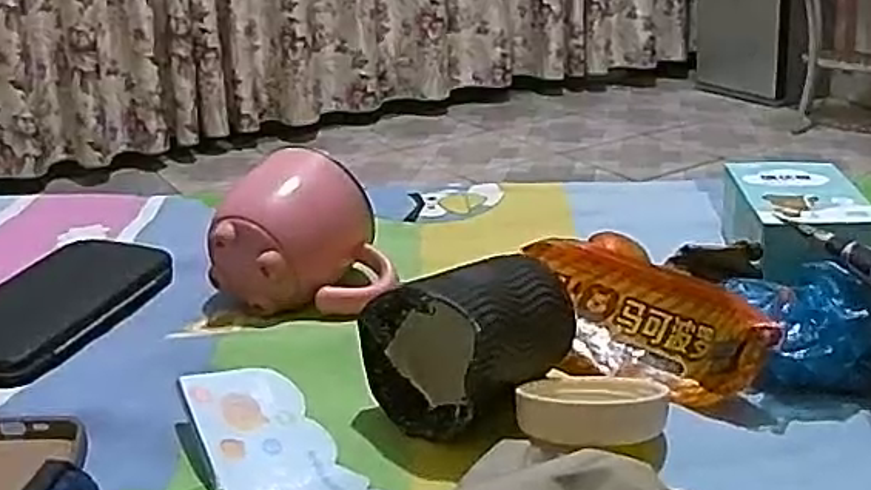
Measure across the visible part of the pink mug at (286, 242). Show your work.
True span: about 9.4 cm
Endpoints: (209, 270), (372, 213)
Span in pixels = sqrt((372 - 209)^2 + (270 - 213)^2) = 173 px
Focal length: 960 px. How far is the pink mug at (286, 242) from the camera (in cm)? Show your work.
Depth = focal length * true span / span in pixels = 960 * 9.4 / 173 = 52.2 cm
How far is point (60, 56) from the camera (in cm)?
227.7
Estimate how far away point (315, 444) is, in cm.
37.4
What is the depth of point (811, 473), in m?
0.349
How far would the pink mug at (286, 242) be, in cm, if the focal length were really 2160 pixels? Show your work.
Depth = focal length * true span / span in pixels = 2160 * 9.4 / 173 = 117.4 cm
